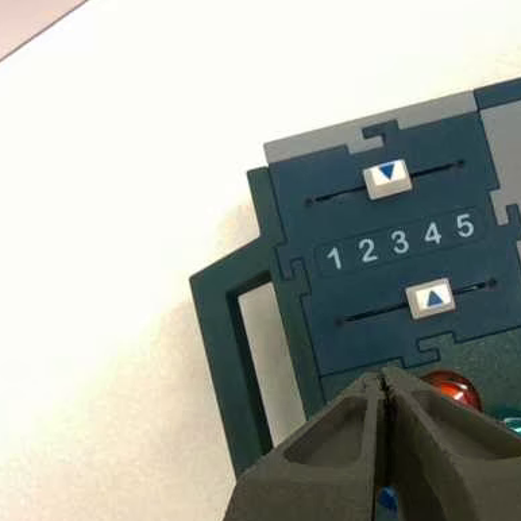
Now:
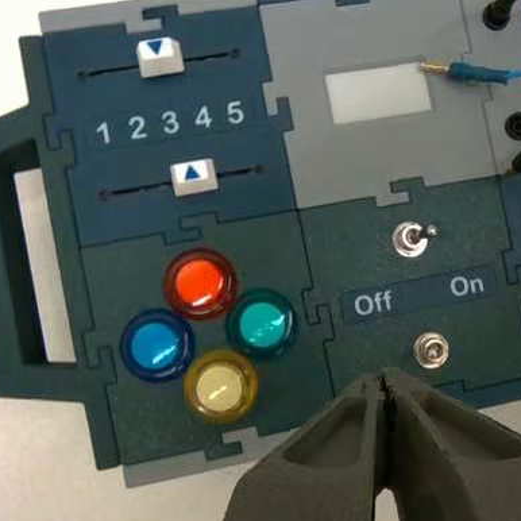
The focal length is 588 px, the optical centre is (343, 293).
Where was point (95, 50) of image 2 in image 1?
[320, 175]
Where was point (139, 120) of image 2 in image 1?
[369, 243]
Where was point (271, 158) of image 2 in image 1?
[506, 270]
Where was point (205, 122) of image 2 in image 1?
[435, 238]
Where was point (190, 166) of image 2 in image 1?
[432, 292]
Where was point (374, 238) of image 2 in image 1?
out of view
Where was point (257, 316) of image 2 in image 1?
hidden
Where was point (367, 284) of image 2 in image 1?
out of view
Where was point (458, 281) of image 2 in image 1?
out of view
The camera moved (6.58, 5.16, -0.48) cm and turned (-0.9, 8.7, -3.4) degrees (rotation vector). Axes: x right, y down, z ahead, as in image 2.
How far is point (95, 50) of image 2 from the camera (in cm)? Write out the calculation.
Same point in image 1: (320, 175)
Lens distortion: small
Corrected for the turn = (320, 175) rotated by (0.9, -8.7, 3.4) degrees = (237, 159)
Parallax in x = 237 − 95 = 142 px
Pixels from centre = 237 − 343 = -106 px
Depth = (focal length × move right − pixels from centre × move ahead) / parallax = (588 × 6.58 − (-106) × (-0.48)) / 142 = (3869.04 − 50.88) / 142 = 3818.16 / 142 = 26.9 cm
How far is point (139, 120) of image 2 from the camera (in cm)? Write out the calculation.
Same point in image 1: (369, 243)
Lens distortion: small
Corrected for the turn = (369, 243) rotated by (0.9, -8.7, 3.4) degrees = (283, 232)
Parallax in x = 283 − 139 = 144 px
Pixels from centre = 283 − 343 = -60 px
Depth = (focal length × move right − pixels from centre × move ahead) / parallax = (588 × 6.58 − (-60) × (-0.48)) / 144 = (3869.04 − 28.8) / 144 = 3840.24 / 144 = 26.7 cm
